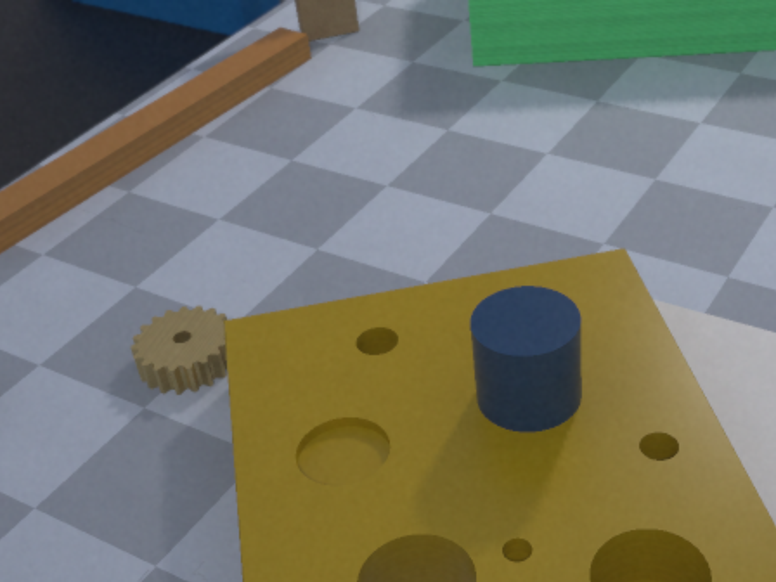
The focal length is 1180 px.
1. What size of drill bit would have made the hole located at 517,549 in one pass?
about 0.3in
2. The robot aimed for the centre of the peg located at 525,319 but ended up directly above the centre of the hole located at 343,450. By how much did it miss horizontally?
about 2.5in
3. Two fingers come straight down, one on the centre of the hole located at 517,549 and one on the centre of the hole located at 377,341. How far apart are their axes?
about 4.3in
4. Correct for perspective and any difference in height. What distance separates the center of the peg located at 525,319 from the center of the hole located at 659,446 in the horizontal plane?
about 1.9in
